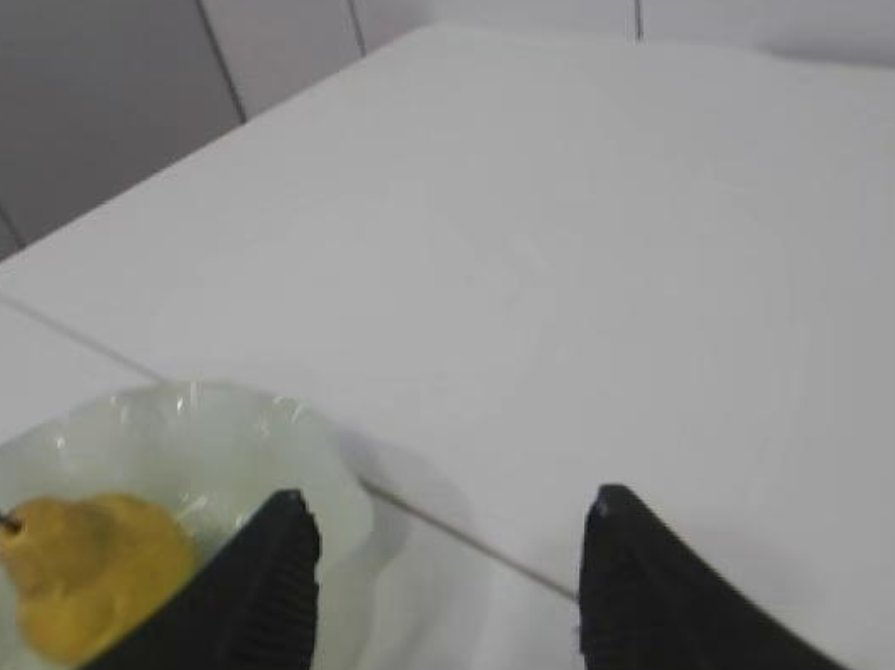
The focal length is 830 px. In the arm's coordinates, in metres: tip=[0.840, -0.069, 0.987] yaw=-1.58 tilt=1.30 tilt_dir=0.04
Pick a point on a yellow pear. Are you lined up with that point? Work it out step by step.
Yellow pear: pixel (85, 571)
Going straight down, the gripper lands: below the image
Error right in the image ≈ -0.164 m
Error up in the image ≈ 0.117 m
Image right, in the arm's axes = (cos(yaw), sin(yaw)) = (cos(-1.58), sin(-1.58)) = (-0.009, -1.000)
Image up, in the arm's axes = (-sin(yaw), cos(yaw)) = (1.000, -0.009)
Move = error right * image right + error up * image up = -0.164 * (-0.009, -1.000) + 0.117 * (1.000, -0.009) = (0.118, 0.163) m
Goal = tip + move = (0.840, -0.069) + (0.118, 0.163) = (0.958, 0.094) m
Distance to move = sqrt(0.118^2 + 0.163^2) = 0.201 m
Lined up (within 0.02 m)? 0.201 >= 0.02, so no
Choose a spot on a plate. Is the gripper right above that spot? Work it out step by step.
Plate: pixel (298, 456)
Going straight down, the gripper lands: below the image
Error right in the image ≈ -0.094 m
Error up in the image ≈ 0.184 m
Image right, in the arm's axes = (cos(yaw), sin(yaw)) = (cos(-1.58), sin(-1.58)) = (-0.009, -1.000)
Image up, in the arm's axes = (-sin(yaw), cos(yaw)) = (1.000, -0.009)
Move = error right * image right + error up * image up = -0.094 * (-0.009, -1.000) + 0.184 * (1.000, -0.009) = (0.185, 0.092) m
Goal = tip + move = (0.840, -0.069) + (0.185, 0.092) = (1.025, 0.023) m
Distance to move = sqrt(0.185^2 + 0.092^2) = 0.207 m
Lined up (within 0.02 m)? 0.207 >= 0.02, so no
